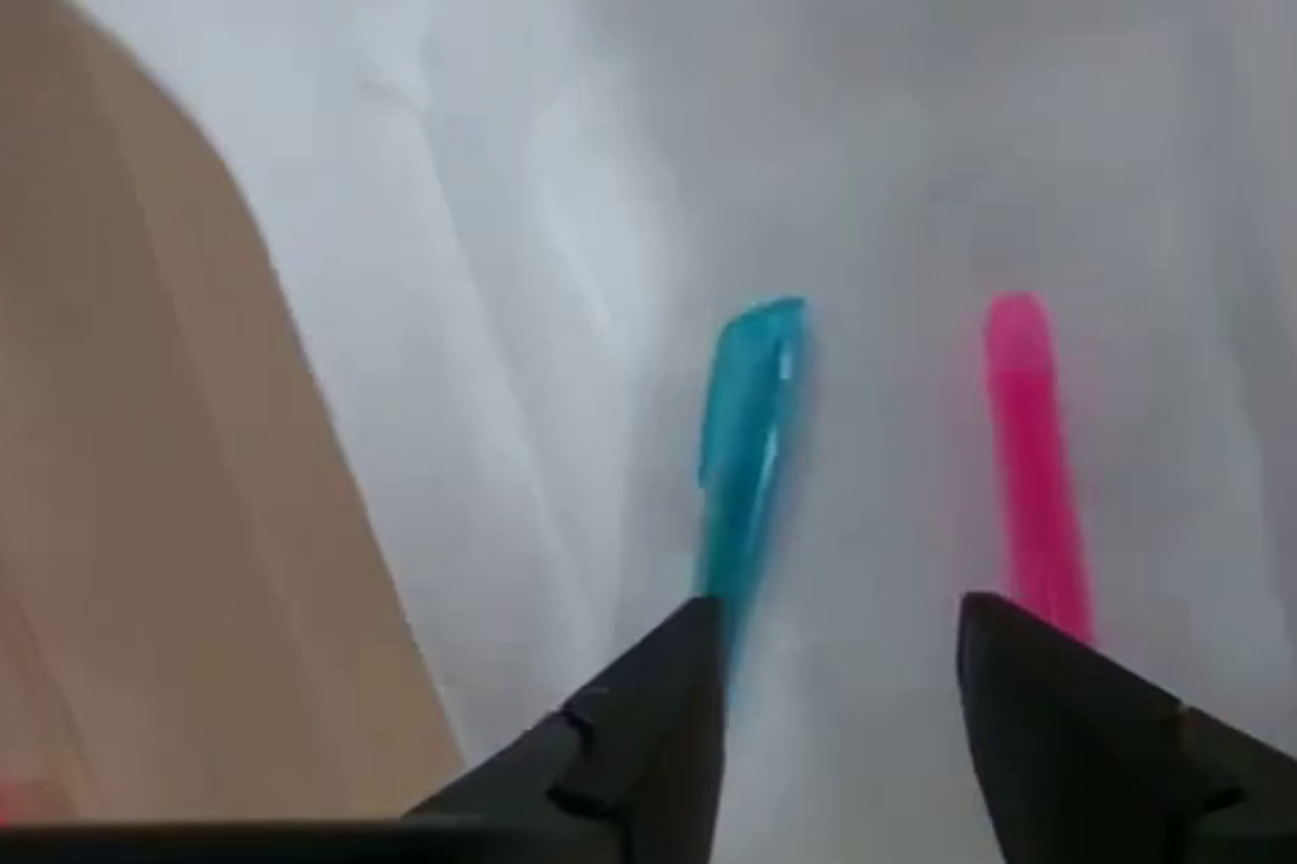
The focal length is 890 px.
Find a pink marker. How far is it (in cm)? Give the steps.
Position in the image: (1046, 569)
Edge pixels: (1001, 475), (1067, 466)
Size in pixels = √((1067 − 1001)² + (475 − 466)²) = 67 px
Real size ≈ 1.2 cm
Distance = focal length × real size ÷ size in pixels = 890 × 1.2 ÷ 67 = 15.9 cm
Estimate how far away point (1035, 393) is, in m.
0.155
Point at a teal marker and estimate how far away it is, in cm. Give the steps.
Position in the image: (760, 349)
Edge pixels: (699, 478), (773, 486)
Size in pixels = √((773 − 699)² + (486 − 478)²) = 74 px
Real size ≈ 1.3 cm
Distance = focal length × real size ÷ size in pixels = 890 × 1.3 ÷ 74 = 15.6 cm
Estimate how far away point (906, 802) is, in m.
0.169
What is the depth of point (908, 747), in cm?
16.7
